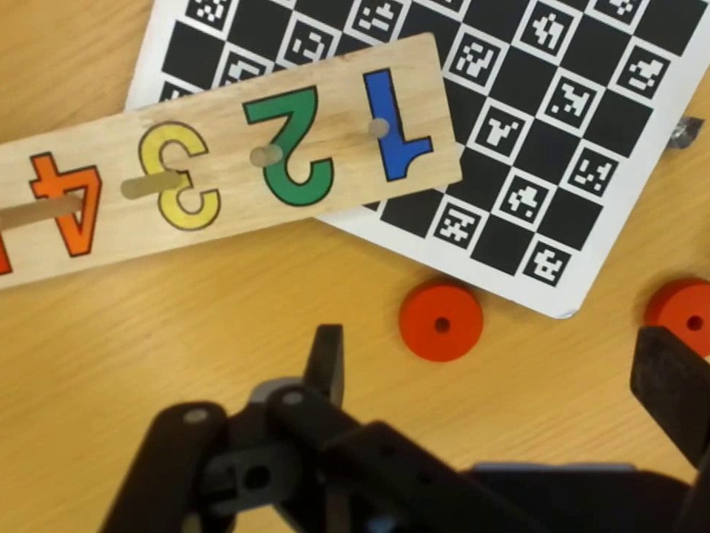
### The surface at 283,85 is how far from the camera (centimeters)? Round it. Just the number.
20

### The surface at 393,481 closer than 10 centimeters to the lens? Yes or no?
yes

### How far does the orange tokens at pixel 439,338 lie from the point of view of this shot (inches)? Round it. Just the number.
9

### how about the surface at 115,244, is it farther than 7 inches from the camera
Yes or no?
yes

